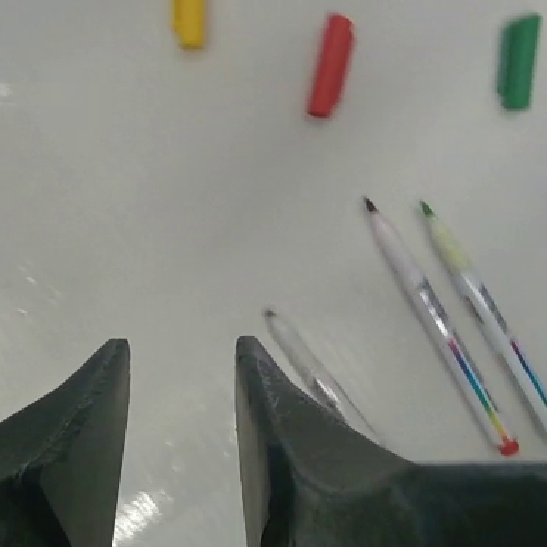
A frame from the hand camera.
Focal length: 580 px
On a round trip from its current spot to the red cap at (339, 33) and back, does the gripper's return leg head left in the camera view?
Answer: yes
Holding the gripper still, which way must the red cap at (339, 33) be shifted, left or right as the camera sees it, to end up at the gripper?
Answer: left
